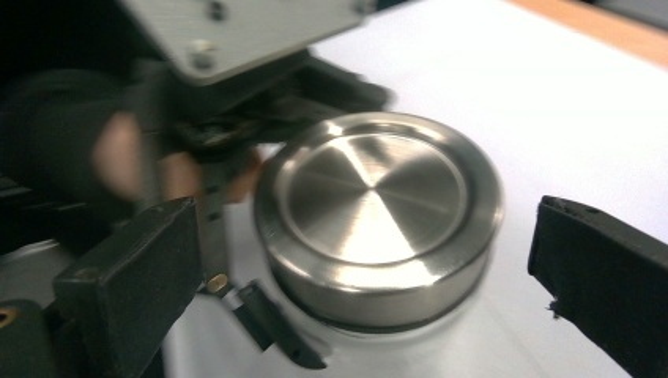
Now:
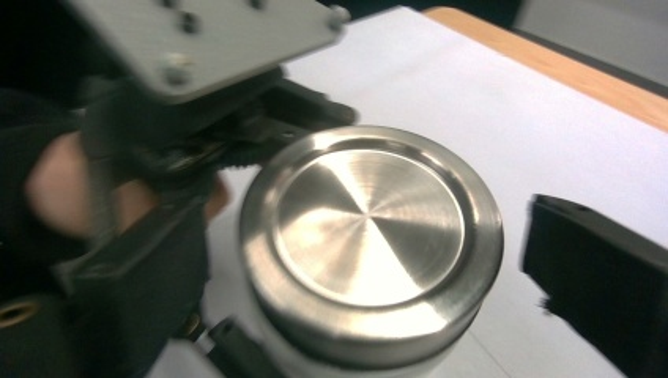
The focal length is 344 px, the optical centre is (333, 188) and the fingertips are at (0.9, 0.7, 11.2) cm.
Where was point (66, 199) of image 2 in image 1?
[122, 167]
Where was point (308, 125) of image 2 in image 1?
[341, 105]
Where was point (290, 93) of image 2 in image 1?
[325, 74]
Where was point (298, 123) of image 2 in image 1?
[332, 103]
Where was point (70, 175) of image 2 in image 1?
[125, 146]
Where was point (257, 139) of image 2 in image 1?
[288, 118]
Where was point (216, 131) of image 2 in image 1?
[251, 110]
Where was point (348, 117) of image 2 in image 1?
[380, 98]
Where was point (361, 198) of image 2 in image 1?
[367, 175]
